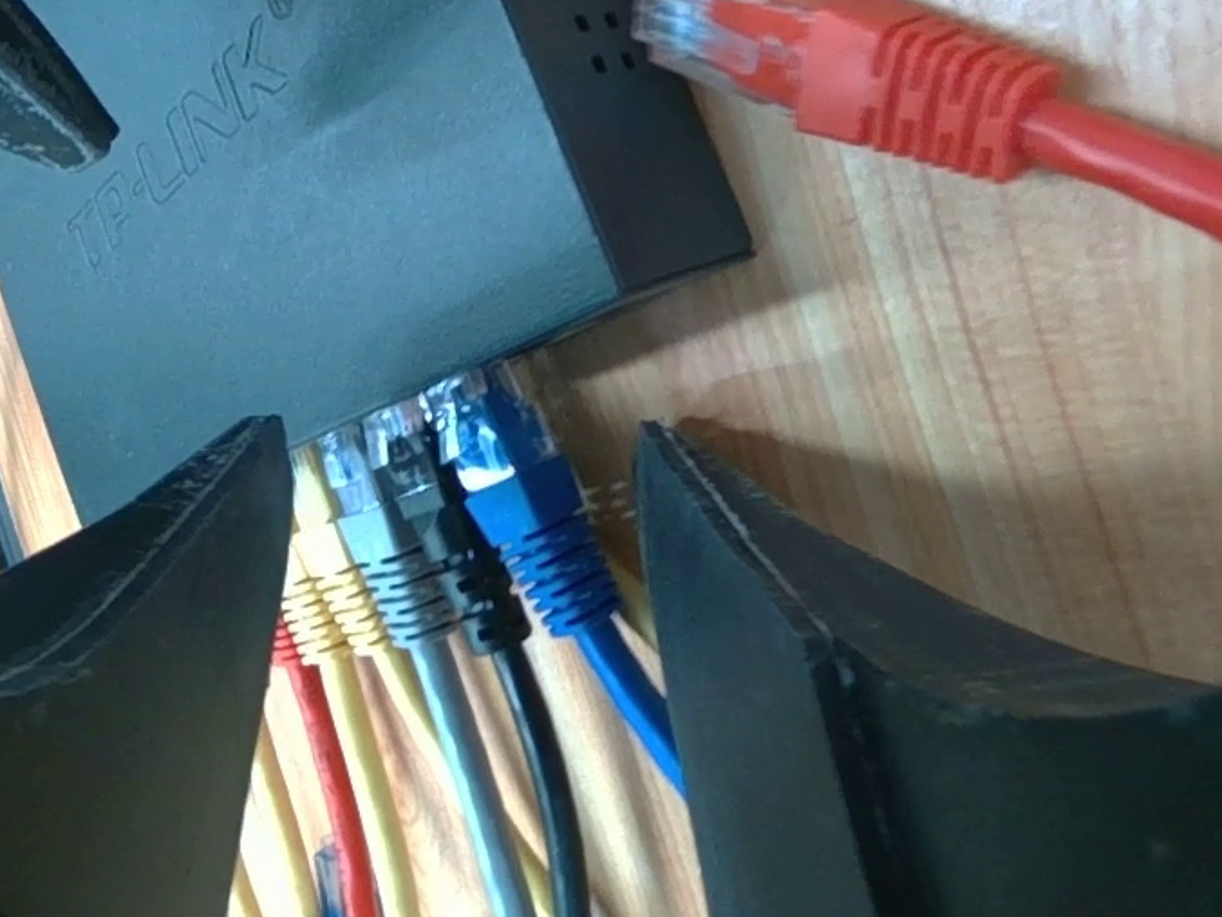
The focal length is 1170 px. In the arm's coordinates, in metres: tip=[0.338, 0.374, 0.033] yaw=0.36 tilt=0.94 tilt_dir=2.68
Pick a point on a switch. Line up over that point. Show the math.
Switch: pixel (344, 181)
Where the gripper would land: (492, 440)
Error right in the picture ≈ -0.017 m
Error up in the picture ≈ 0.033 m
Picture right, in the arm's axes = (cos(yaw), sin(yaw)) = (cos(0.36), sin(0.36)) = (0.936, 0.352)
Picture up, in the arm's axes = (-sin(yaw), cos(yaw)) = (-0.352, 0.936)
Move = error right * picture right + error up * picture up = -0.017 * (0.936, 0.352) + 0.033 * (-0.352, 0.936) = (-0.028, 0.025) m
Goal = tip + move = (0.338, 0.374) + (-0.028, 0.025) = (0.310, 0.399) m
Distance to move = sqrt((-0.028)^2 + 0.025^2) = 0.038 m
Lined up before moving (within 0.02 m)? 0.038 >= 0.02, so no
